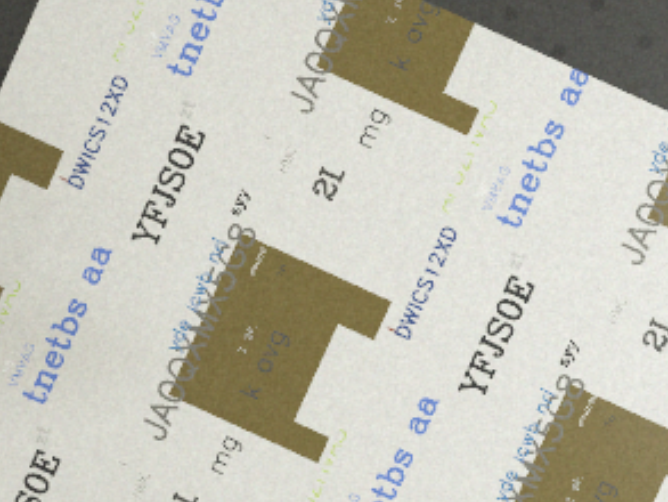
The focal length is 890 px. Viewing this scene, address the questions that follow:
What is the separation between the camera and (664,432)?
22.9 centimetres

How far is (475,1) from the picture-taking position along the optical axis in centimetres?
23.0

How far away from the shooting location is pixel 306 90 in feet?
0.779

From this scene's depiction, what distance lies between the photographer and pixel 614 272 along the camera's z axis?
0.229 metres

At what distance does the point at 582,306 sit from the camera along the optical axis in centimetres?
23.1

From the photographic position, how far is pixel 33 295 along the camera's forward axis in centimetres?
25.1
